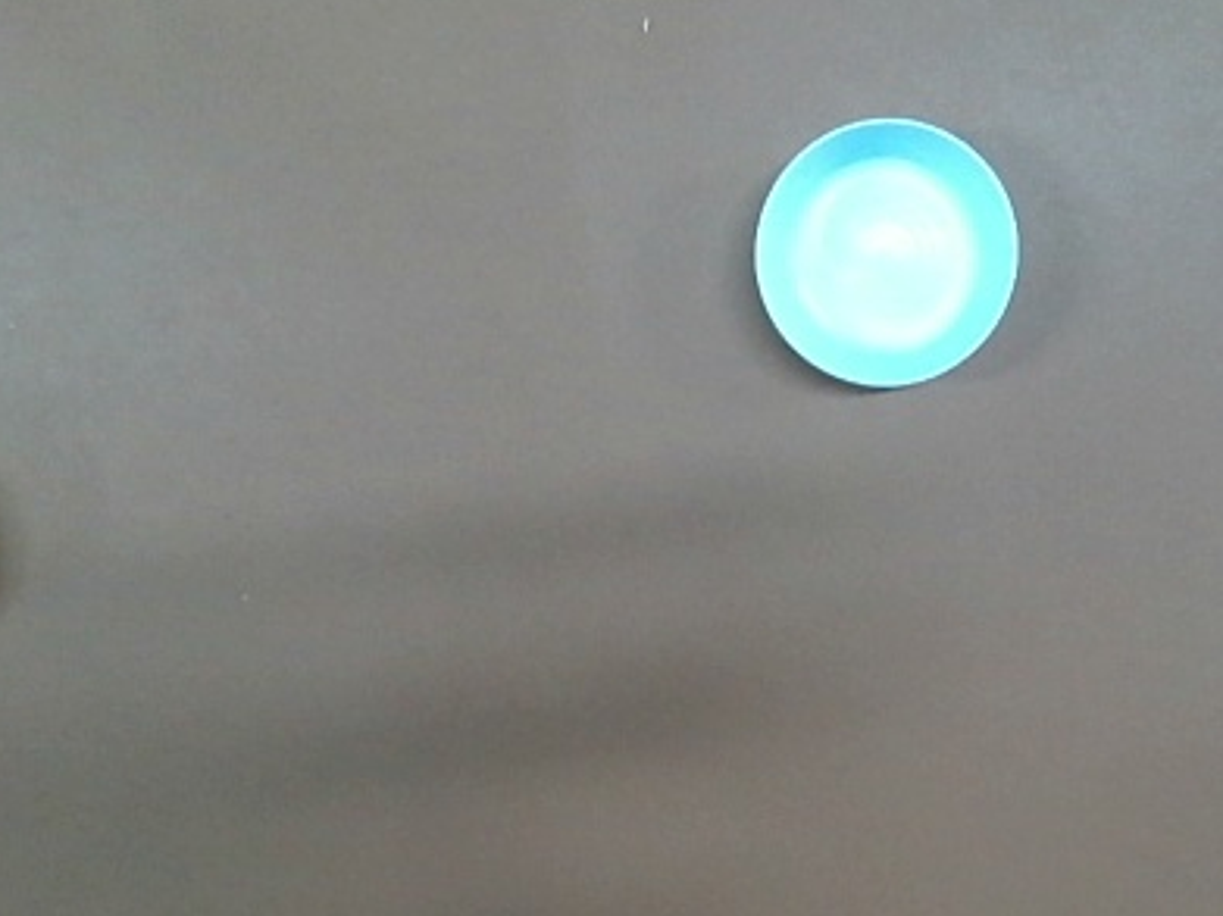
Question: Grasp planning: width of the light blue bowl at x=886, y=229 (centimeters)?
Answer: 12.4

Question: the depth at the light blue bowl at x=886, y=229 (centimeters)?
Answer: 58.8

